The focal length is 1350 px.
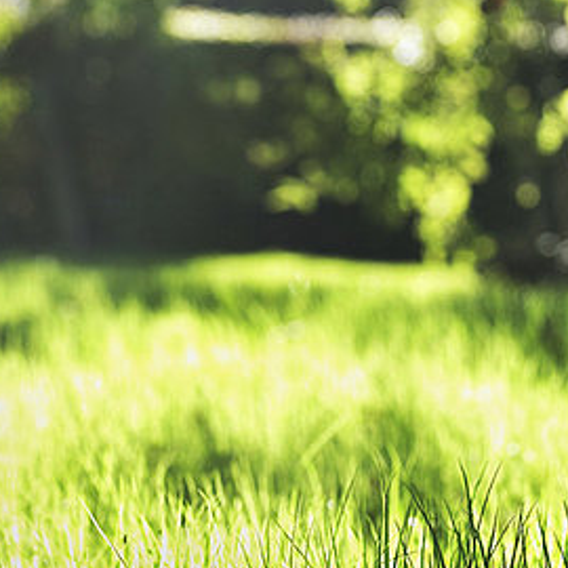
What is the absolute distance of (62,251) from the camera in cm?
1095

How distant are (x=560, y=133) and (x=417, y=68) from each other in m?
0.95

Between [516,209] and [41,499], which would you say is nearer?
[41,499]

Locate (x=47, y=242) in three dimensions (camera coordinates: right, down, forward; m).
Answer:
(-2.01, -0.35, 11.54)

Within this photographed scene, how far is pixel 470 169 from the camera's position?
7427 millimetres

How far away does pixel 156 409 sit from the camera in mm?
2837

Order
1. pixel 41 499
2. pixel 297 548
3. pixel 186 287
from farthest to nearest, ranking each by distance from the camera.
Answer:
pixel 186 287 > pixel 41 499 > pixel 297 548

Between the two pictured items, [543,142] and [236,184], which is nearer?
[543,142]

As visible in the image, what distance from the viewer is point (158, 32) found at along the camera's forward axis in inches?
409

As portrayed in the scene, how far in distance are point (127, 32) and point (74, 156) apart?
1.21 m

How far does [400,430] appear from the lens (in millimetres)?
2737

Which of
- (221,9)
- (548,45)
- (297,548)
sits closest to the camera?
(297,548)

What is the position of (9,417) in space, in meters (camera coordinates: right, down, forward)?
(-0.53, 0.26, 2.68)

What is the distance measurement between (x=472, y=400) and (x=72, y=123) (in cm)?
861

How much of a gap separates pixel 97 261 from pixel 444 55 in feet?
9.73

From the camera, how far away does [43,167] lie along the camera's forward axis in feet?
37.6

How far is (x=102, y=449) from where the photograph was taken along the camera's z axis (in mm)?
2564

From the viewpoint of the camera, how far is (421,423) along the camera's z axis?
9.04 feet

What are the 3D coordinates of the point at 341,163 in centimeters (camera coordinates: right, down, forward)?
(35, -72, 804)

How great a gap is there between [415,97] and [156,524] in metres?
5.68

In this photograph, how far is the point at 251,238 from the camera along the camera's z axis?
1143cm

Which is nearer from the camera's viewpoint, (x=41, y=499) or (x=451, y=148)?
(x=41, y=499)

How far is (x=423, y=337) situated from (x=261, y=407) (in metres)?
1.28
